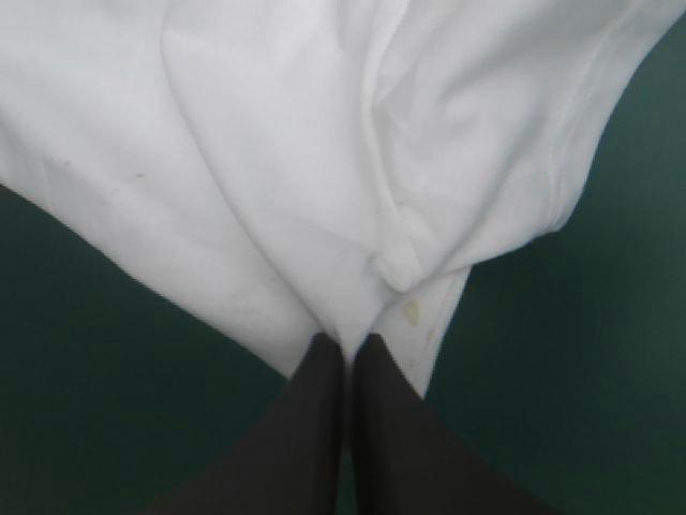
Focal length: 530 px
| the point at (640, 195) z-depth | 158 millimetres |
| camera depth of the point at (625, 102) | 155 millimetres |
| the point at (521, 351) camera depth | 178 millimetres |
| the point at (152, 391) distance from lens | 234 millimetres |
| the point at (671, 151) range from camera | 154 millimetres |
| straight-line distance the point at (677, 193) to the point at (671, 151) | 12 millimetres |
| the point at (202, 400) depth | 226 millimetres |
